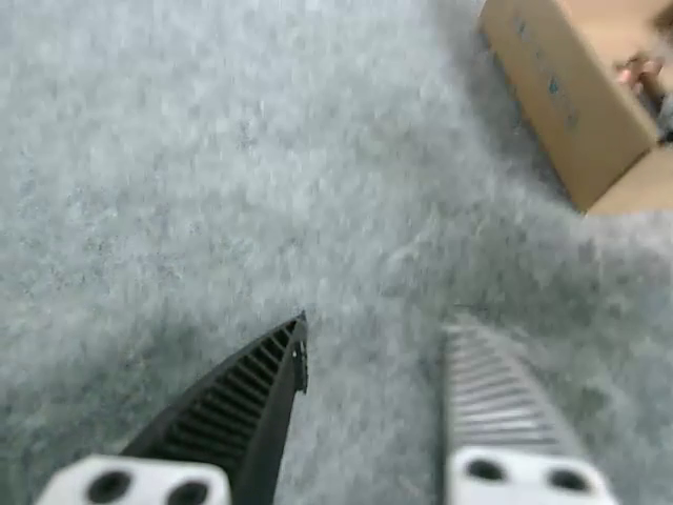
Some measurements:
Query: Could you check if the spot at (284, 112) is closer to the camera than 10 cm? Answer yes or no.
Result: no
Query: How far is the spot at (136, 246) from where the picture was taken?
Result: about 19.0 cm
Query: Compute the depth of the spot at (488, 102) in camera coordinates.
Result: about 26.9 cm
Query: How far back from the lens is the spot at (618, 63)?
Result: about 30.1 cm
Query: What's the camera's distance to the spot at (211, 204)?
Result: about 20.7 cm
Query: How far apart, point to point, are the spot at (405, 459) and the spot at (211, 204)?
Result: about 12.8 cm
